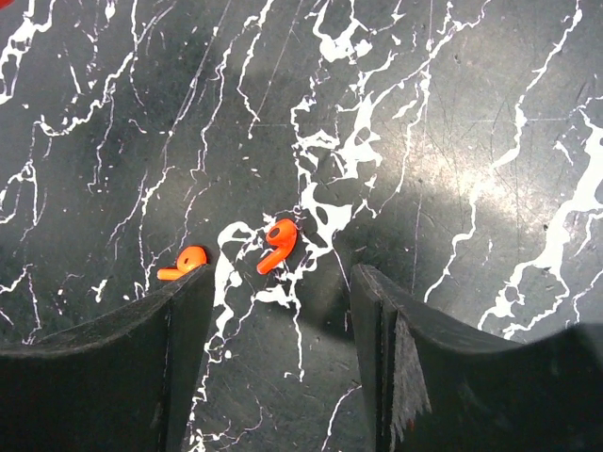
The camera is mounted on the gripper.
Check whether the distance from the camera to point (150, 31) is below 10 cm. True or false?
False.

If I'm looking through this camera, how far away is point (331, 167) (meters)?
Its depth is about 0.184 m.

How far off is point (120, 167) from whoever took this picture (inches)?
The depth is 8.5 in.

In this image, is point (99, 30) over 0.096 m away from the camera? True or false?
True.

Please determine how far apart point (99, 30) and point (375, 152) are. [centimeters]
My estimate is 17.5 cm.

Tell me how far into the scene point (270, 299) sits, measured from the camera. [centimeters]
The depth is 19.7 cm.

